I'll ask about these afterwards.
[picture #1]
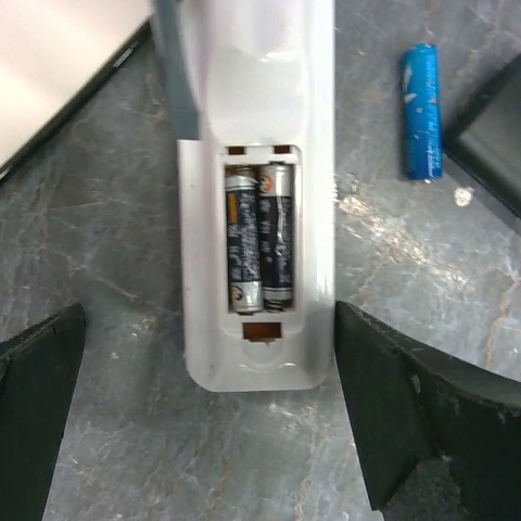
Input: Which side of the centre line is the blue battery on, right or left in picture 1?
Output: Right
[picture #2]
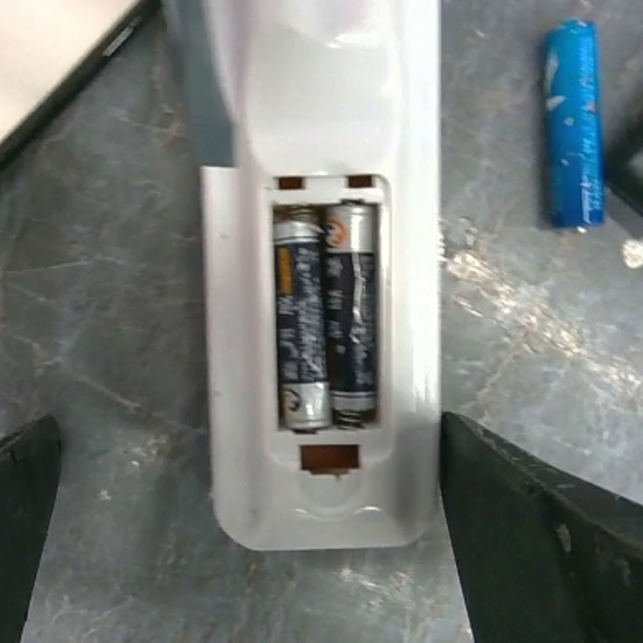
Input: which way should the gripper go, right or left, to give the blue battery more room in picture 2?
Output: Left
